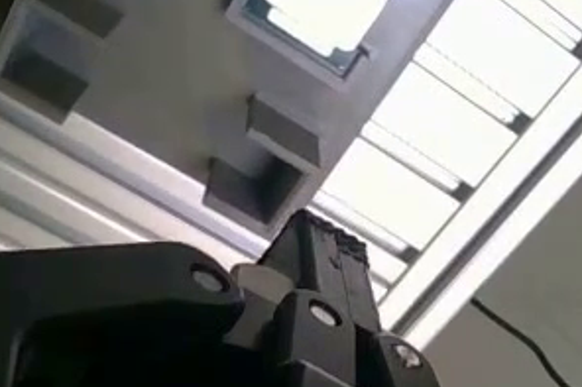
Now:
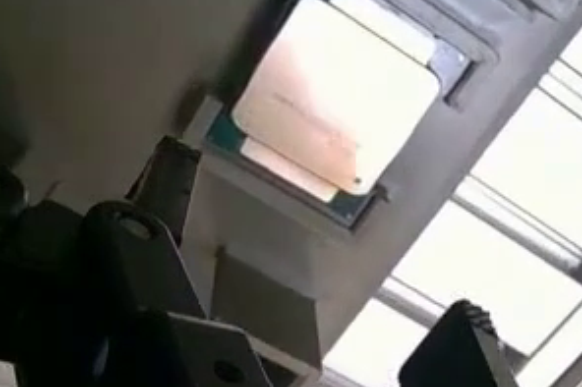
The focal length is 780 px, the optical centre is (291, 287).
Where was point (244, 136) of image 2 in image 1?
[270, 7]
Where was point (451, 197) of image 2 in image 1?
[412, 59]
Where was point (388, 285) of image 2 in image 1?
[368, 127]
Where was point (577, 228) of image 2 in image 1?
[506, 86]
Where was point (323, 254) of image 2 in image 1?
[324, 98]
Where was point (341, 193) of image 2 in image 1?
[336, 50]
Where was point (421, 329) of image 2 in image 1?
[395, 163]
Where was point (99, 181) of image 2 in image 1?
[169, 42]
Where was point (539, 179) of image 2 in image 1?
[477, 48]
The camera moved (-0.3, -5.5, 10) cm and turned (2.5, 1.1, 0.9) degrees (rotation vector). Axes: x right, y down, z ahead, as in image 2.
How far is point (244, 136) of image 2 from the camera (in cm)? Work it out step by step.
In image 1: (270, 7)
Lens distortion: small
With the camera's turn undone = (270, 7) rotated by (-2.5, -1.1, -0.9) degrees = (251, 45)
Disparity in y = 45 - 136 = -91 px
Pixels from centre = 45 - 287 = -242 px
Depth = (focal length * move down - pixels from centre * move ahead) / disparity = (780 * (-5.5) - (-242) * 10) / (-91) = (-4290 - (-2420)) / (-91) = -1870 / (-91) = 20.5 cm
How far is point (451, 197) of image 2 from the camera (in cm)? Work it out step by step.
In image 1: (412, 59)
Lens distortion: small
With the camera's turn undone = (412, 59) rotated by (-2.5, -1.1, -0.9) degrees = (392, 94)
Disparity in y = 94 - 197 = -103 px
Pixels from centre = 94 - 287 = -193 px
Depth = (focal length * move down - pixels from centre * move ahead) / disparity = (780 * (-5.5) - (-193) * 10) / (-103) = (-4290 - (-1930)) / (-103) = -2360 / (-103) = 22.9 cm
